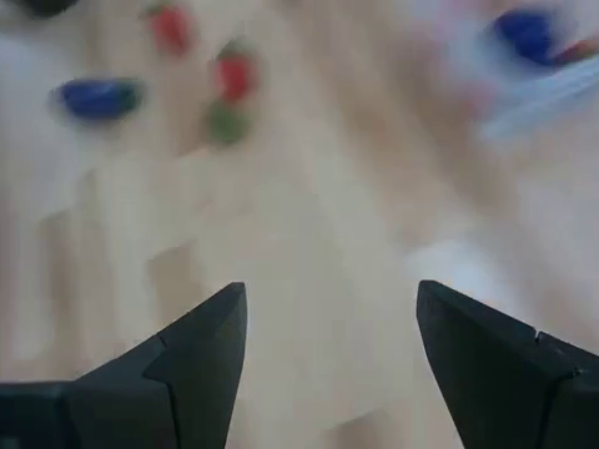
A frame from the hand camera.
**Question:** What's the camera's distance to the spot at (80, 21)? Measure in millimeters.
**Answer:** 417mm.

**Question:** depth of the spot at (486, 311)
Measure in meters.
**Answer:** 0.085m.

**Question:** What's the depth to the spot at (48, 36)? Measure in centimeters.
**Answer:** 41.9cm.

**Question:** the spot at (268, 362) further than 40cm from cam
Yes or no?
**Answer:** No.

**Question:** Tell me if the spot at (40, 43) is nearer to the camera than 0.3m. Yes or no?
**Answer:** No.

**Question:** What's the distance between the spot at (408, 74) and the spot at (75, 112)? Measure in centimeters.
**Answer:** 28.0cm.

